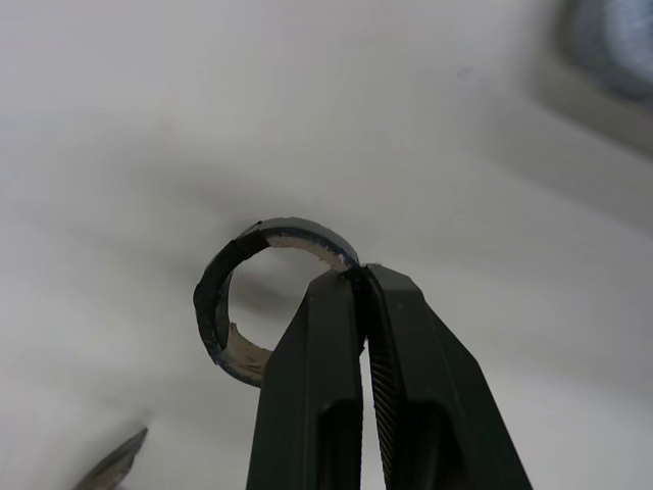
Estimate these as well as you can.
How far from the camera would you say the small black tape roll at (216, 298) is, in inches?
around 3.6 inches

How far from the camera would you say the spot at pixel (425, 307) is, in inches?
around 2.9 inches

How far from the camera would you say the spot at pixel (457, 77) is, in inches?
around 4.3 inches

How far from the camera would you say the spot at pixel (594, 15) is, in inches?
around 3.8 inches

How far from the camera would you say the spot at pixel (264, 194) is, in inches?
around 4.5 inches

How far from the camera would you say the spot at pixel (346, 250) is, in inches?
around 3.7 inches

